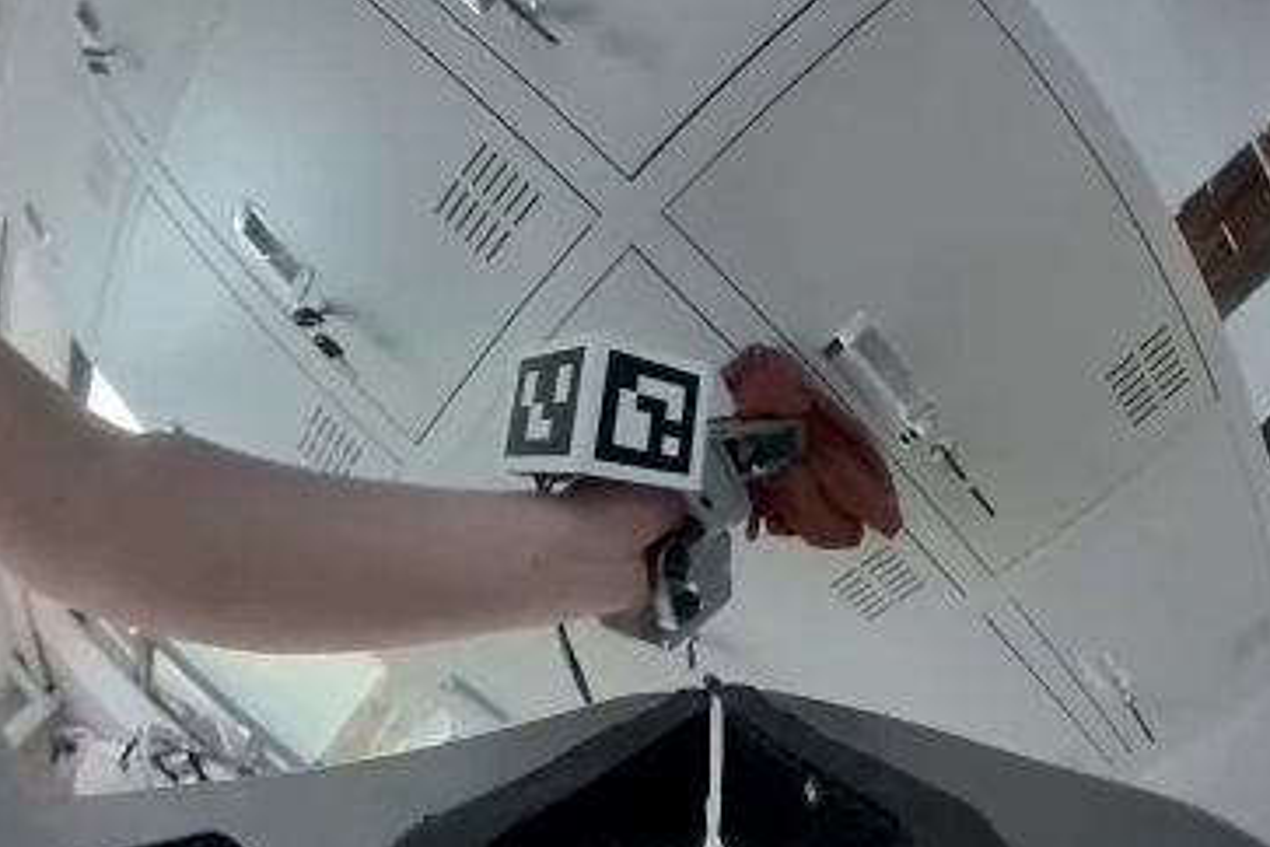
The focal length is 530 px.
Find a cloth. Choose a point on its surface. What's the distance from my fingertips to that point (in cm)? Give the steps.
Where the fingertips would meet: at (667, 689), depth ~ 10.7 cm
Cloth: at (841, 495), depth ~ 34.7 cm
Ahead = object depth - fingertip depth = 34.7 - 10.7 = 24.0 cm
Right of the fingertips ~ 10.2 cm
Down from the fingertips ~ -1.6 cm
Distance = sqrt(ahead**2 + right**2 + down**2) = sqrt(24.0**2 + 10.2**2 + (-1.6)**2) = 26.1 cm
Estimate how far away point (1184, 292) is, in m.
0.30
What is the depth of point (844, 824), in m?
0.07
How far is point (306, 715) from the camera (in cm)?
248.3
